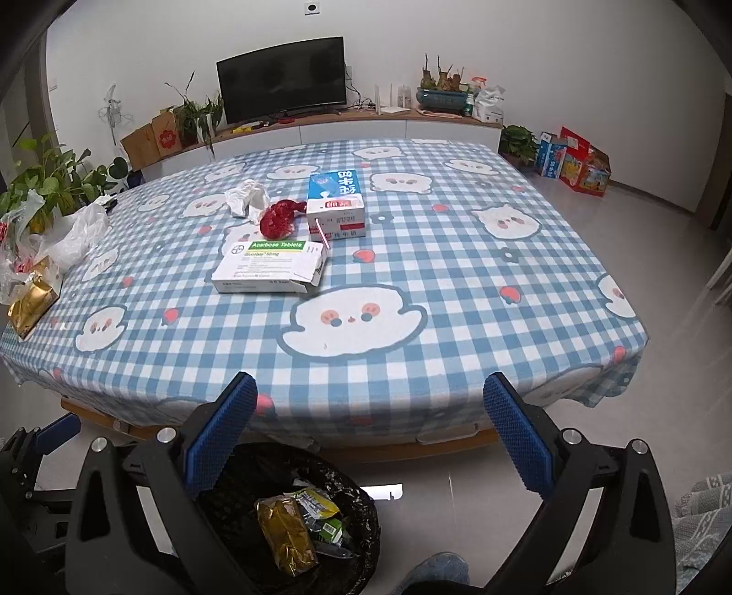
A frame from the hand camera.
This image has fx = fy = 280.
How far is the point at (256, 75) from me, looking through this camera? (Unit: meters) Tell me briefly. Seen from the camera, the point at (256, 75) lies at a depth of 1.10 meters.
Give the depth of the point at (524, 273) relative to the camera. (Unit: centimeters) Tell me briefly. From where the picture was taken, the point at (524, 273) is about 28 centimeters away.
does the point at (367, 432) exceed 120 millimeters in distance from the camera yes
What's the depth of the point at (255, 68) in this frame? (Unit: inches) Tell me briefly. In camera coordinates, the point at (255, 68) has a depth of 42 inches.
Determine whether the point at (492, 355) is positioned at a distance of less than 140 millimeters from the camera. no
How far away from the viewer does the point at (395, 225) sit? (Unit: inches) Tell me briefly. From the viewpoint of this photo, the point at (395, 225) is 13 inches away.
